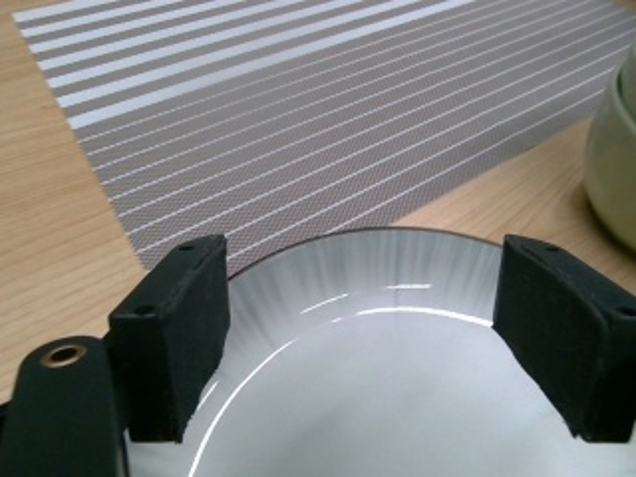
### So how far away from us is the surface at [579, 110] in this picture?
341 mm from the camera.

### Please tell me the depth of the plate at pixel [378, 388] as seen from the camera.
It's roughly 183 mm from the lens.

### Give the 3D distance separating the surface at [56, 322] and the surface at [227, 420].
Estimated: 82 mm.

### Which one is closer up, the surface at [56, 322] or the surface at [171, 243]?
Looks like the surface at [56, 322].

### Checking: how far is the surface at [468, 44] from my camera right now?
Close to 385 mm.

